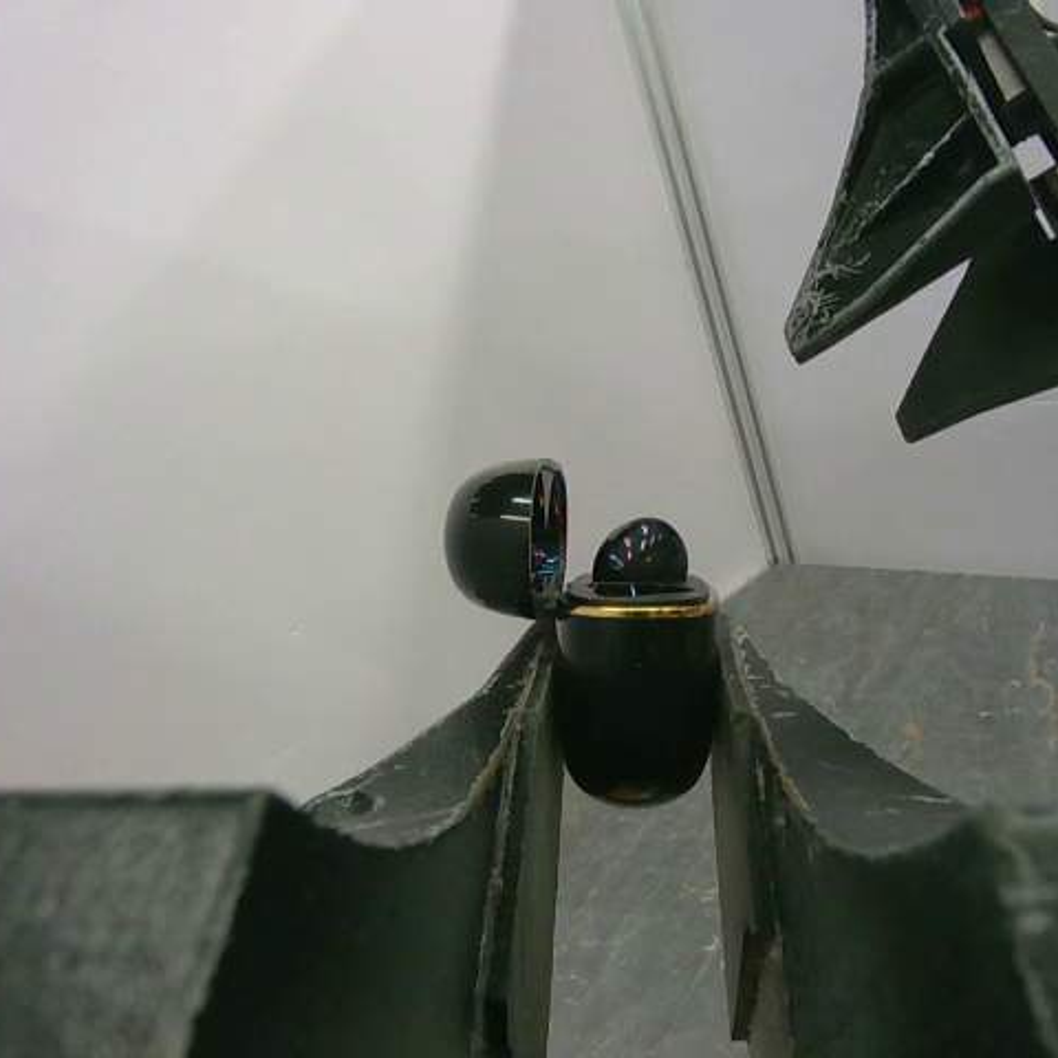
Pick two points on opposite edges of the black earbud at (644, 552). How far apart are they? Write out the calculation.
Physical size ≈ 1.4 cm
Edges: (598, 552), (684, 552)
Size in pixels = 684 - 598 = 86 px
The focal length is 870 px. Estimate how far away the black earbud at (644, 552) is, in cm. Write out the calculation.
Depth = focal length × physical size / size in pixels = 870 × 1.4 / 86 = 14.2 cm
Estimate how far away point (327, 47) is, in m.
0.719
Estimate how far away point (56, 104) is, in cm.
59.2
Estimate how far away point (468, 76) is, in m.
0.810
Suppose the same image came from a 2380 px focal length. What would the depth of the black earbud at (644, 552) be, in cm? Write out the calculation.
Depth = focal length × physical size / size in pixels = 2380 × 1.4 / 86 = 38.7 cm
